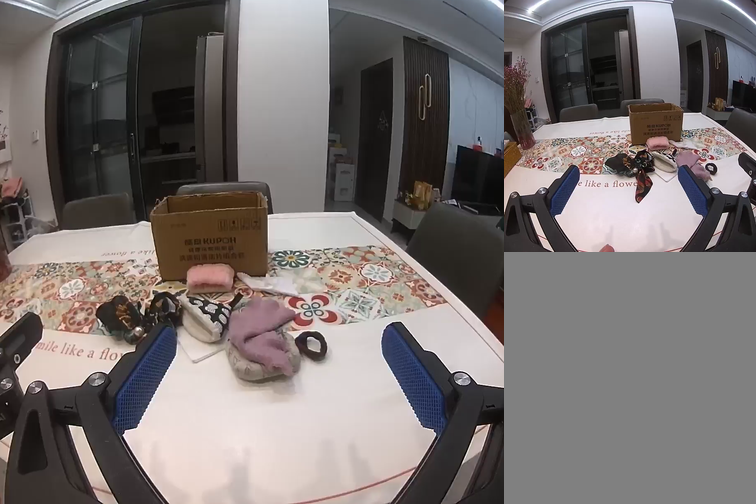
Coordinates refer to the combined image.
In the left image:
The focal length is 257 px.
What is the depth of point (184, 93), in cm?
301.5
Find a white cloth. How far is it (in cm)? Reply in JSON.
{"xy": [270, 285], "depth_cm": 49.1}
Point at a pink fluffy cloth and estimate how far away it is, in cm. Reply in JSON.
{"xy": [209, 279], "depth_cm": 47.2}
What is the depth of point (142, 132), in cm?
317.0
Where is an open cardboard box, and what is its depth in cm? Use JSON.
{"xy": [210, 236], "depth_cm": 48.6}
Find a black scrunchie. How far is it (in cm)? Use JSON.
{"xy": [312, 345], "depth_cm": 36.8}
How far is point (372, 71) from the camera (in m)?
2.69
